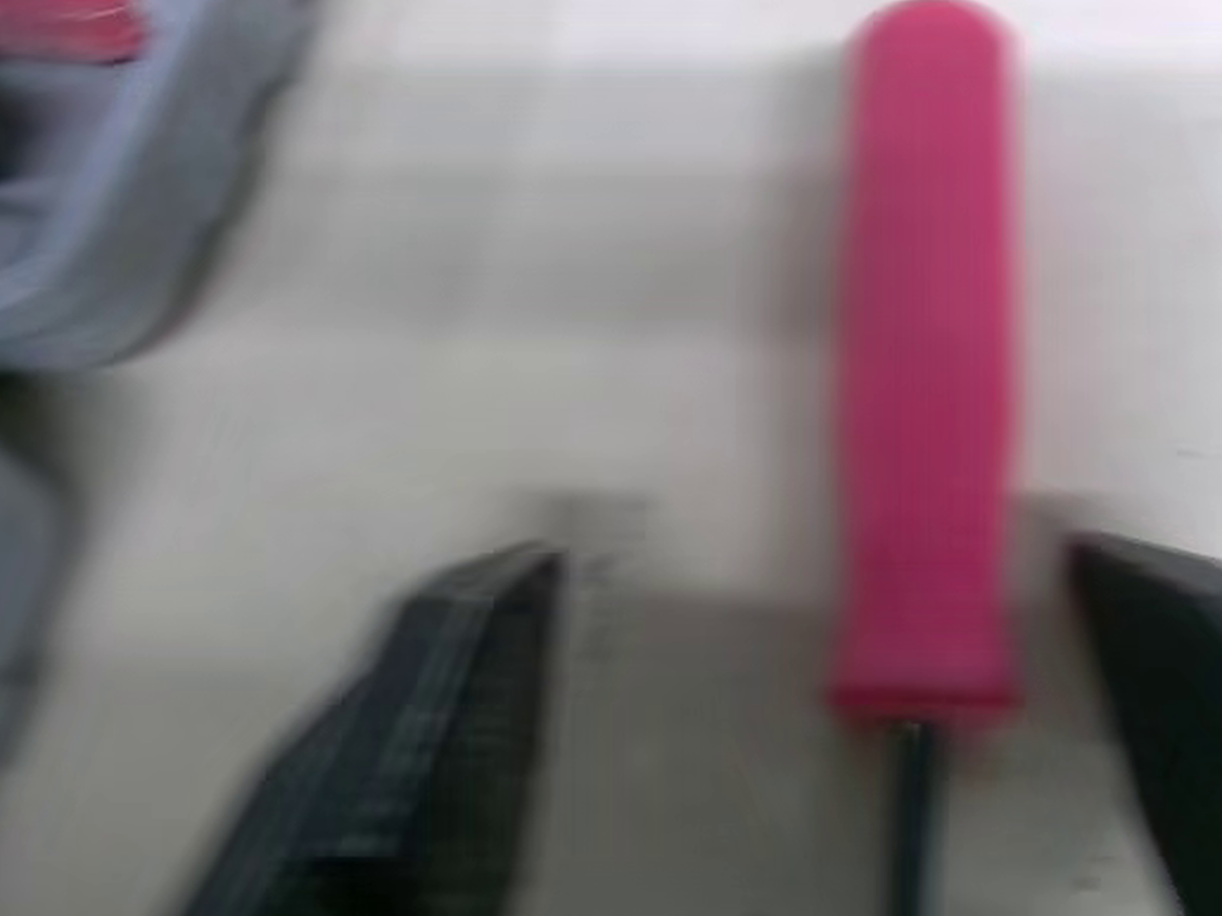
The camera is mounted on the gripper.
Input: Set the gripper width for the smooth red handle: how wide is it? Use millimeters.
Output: 18
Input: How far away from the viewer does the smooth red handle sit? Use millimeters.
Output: 102
